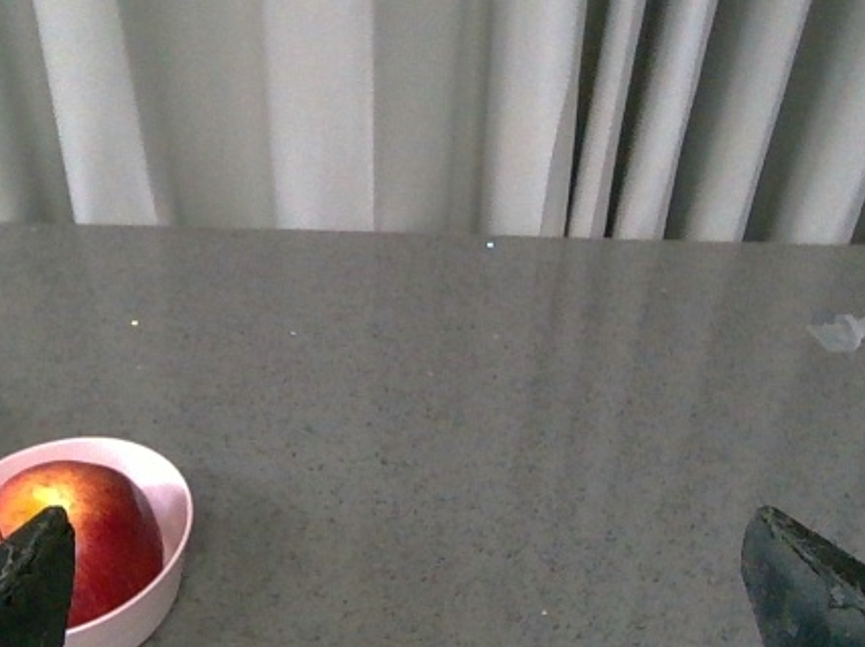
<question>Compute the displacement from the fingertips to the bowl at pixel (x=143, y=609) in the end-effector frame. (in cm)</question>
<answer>9.3cm to the left, 20.0cm down, 16.6cm forward</answer>
